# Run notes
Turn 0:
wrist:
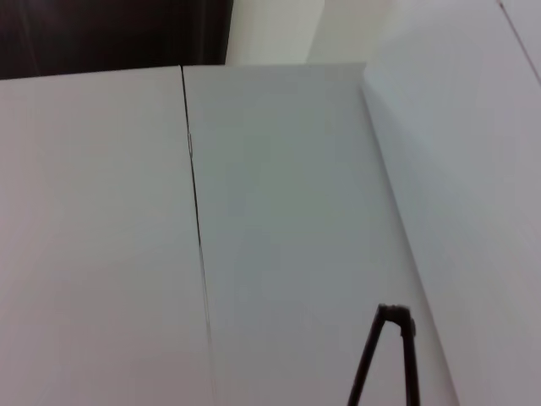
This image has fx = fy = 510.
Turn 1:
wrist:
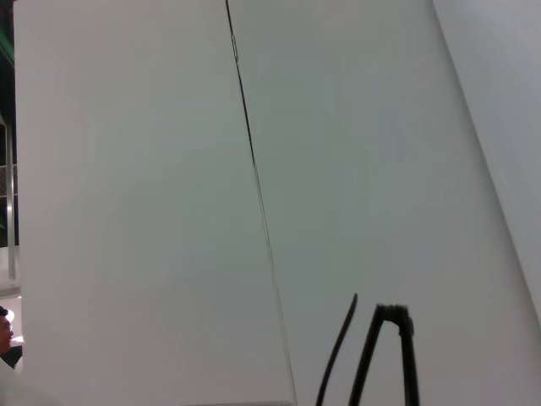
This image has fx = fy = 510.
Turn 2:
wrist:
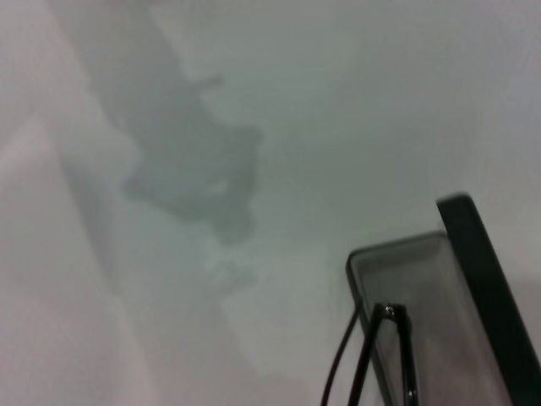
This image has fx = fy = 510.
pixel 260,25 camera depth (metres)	0.396
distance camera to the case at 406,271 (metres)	0.317
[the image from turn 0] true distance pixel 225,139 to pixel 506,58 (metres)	0.488
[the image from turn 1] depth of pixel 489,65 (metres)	0.804
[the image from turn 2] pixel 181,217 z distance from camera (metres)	0.328
